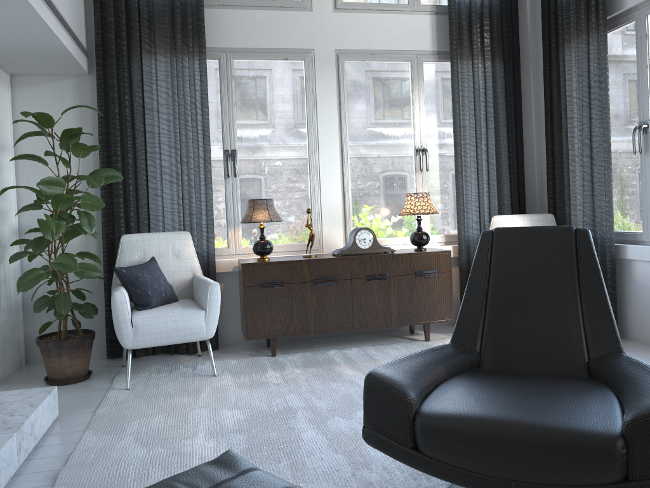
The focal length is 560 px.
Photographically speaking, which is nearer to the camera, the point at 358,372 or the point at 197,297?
the point at 358,372

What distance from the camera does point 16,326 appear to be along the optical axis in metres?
3.57

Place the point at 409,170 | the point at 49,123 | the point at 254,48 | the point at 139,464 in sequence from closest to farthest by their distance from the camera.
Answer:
the point at 139,464, the point at 49,123, the point at 254,48, the point at 409,170

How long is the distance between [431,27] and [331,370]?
2658mm

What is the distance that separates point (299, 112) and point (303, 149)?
26 cm

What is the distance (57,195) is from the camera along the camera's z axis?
2.86 metres

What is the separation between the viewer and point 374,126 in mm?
4195

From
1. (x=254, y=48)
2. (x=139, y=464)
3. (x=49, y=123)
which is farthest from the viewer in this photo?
(x=254, y=48)

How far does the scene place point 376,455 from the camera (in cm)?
206

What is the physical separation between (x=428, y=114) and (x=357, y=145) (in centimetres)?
61

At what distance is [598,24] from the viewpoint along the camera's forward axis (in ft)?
11.9

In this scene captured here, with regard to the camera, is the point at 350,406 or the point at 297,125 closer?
the point at 350,406

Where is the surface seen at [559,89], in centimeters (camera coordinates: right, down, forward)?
(169, -95, 405)

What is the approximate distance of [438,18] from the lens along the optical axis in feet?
14.0

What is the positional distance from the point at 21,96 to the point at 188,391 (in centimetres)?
224

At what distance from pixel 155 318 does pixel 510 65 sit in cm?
316

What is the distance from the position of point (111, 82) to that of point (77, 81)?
0.29 m

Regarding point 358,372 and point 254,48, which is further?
point 254,48

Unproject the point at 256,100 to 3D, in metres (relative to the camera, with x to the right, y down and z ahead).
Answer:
(-0.49, -0.86, 4.01)

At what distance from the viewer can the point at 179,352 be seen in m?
3.74

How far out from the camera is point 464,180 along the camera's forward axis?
165 inches

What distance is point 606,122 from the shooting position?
3.57 metres

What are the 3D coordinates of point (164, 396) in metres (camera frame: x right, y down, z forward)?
(-0.82, 0.89, 2.86)
